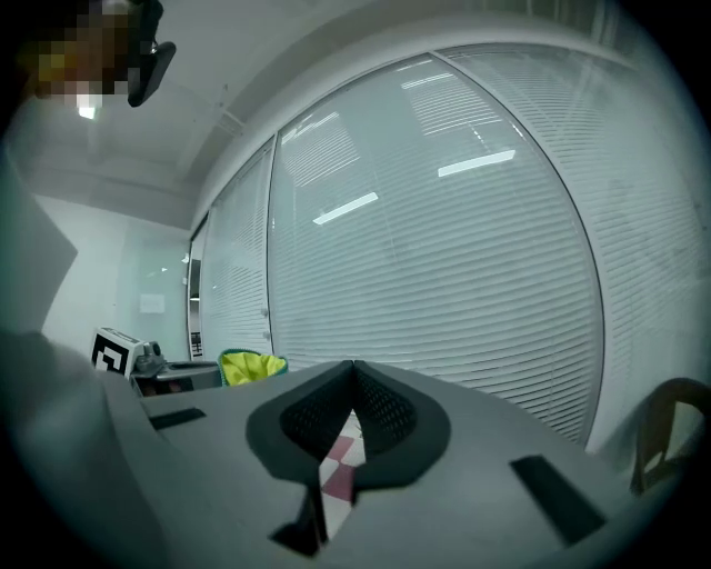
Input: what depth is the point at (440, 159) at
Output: 40.4 cm
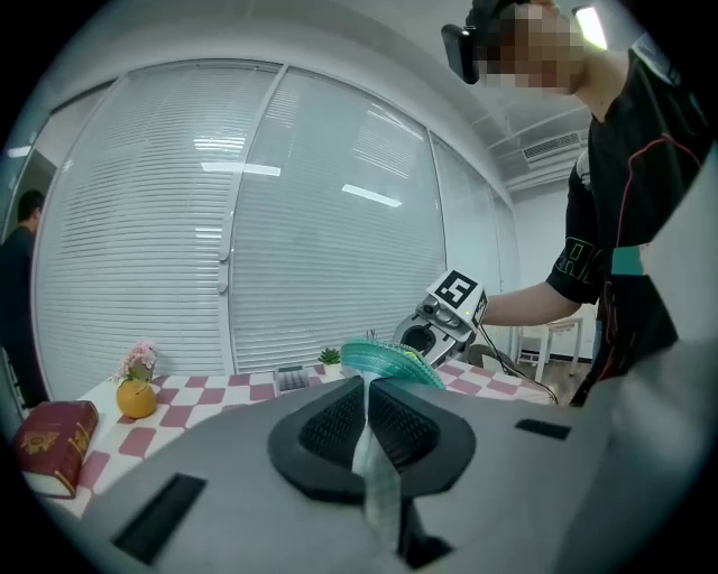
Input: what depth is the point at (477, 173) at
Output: 142.2 cm
